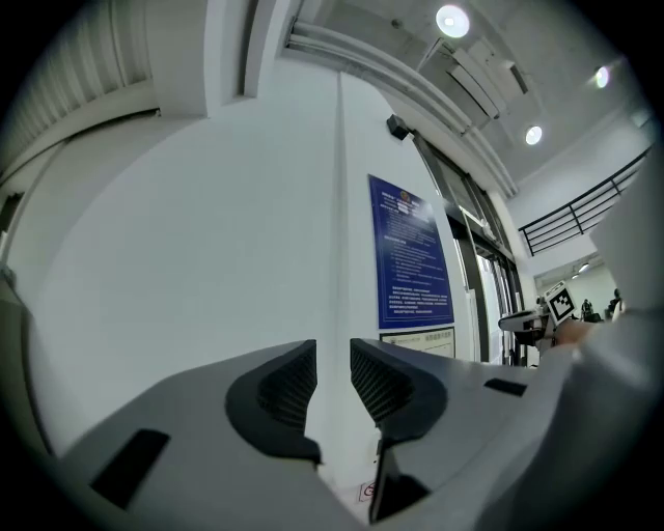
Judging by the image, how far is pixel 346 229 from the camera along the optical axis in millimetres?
358

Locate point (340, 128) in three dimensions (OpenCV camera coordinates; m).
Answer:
(0.034, -0.575, 0.536)

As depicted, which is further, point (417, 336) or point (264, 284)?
point (417, 336)

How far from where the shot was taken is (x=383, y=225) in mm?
403

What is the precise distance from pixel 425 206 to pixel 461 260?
116.7 centimetres

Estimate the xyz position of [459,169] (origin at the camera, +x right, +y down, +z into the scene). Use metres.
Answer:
(2.769, -2.093, 2.572)

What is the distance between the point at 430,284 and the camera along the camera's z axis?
401 millimetres

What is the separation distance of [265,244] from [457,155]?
4056 millimetres

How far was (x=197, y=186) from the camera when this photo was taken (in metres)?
0.267

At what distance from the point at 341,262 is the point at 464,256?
1.549 meters

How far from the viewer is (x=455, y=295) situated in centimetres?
44.5

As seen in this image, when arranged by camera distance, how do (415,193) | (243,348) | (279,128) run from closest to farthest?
(243,348) < (279,128) < (415,193)

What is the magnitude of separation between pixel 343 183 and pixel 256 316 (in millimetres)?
392

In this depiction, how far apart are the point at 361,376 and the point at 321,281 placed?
0.712ft

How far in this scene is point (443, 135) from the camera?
2029mm

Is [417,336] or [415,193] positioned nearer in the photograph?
[417,336]

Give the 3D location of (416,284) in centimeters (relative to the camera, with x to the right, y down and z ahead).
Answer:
(21.9, 5.2, 38.1)

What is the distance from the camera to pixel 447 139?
2082mm

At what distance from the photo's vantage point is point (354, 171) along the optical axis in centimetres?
44.2

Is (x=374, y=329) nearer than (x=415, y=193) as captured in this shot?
Yes

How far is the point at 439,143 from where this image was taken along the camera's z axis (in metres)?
2.192

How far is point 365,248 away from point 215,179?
1.274ft

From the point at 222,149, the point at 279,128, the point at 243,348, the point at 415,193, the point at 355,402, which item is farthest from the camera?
the point at 415,193
